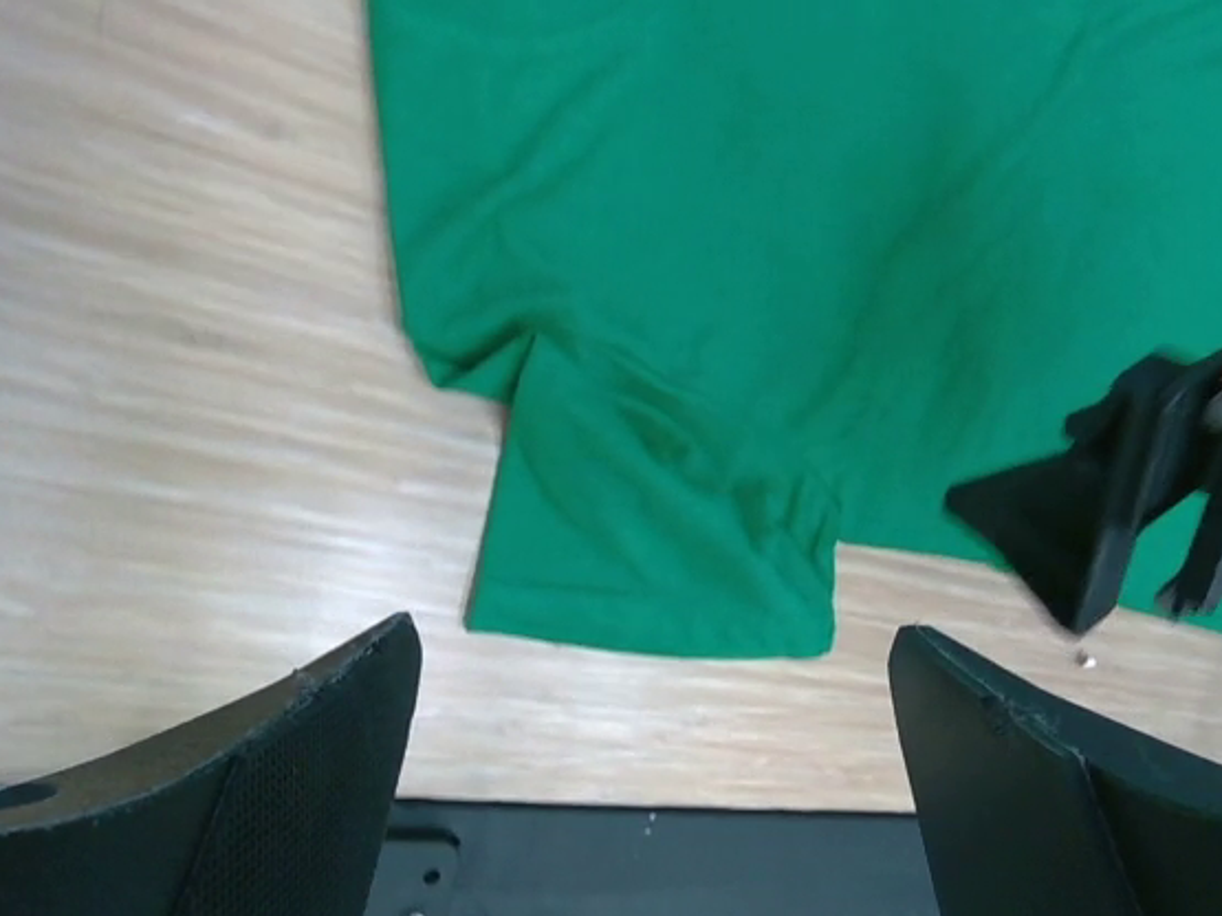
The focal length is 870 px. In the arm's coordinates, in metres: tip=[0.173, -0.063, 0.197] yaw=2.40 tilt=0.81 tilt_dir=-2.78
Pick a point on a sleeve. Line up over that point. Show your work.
Sleeve: pixel (657, 527)
Spot straight below the gripper: (444, 502)
Gap right in the image: about 0.085 m
Gap up in the image: about -0.014 m
Image right, in the arm's axes = (cos(yaw), sin(yaw)) = (cos(2.40), sin(2.40)) = (-0.737, 0.675)
Image up, in the arm's axes = (-sin(yaw), cos(yaw)) = (-0.675, -0.737)
Move = gap right * image right + gap up * image up = 0.085 * (-0.737, 0.675) + (-0.014) * (-0.675, -0.737) = (-0.053, 0.068) m
Target = tip + move = (0.173, -0.063) + (-0.053, 0.068) = (0.120, 0.005) m
Distance to move = sqrt((-0.053)^2 + 0.068^2) = 0.086 m
Lined up already (within 0.02 m)? 0.086 >= 0.02, so no
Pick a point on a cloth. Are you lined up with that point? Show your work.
Cloth: pixel (789, 269)
Spot straight below the gripper: (444, 502)
Gap right in the image: about 0.143 m
Gap up in the image: about 0.090 m
Image right, in the arm's axes = (cos(yaw), sin(yaw)) = (cos(2.40), sin(2.40)) = (-0.737, 0.675)
Image up, in the arm's axes = (-sin(yaw), cos(yaw)) = (-0.675, -0.737)
Move = gap right * image right + gap up * image up = 0.143 * (-0.737, 0.675) + 0.090 * (-0.675, -0.737) = (-0.166, 0.030) m
Target = tip + move = (0.173, -0.063) + (-0.166, 0.030) = (0.007, -0.033) m
Distance to move = sqrt((-0.166)^2 + 0.030^2) = 0.169 m
Lined up (within 0.02 m)? 0.169 >= 0.02, so no
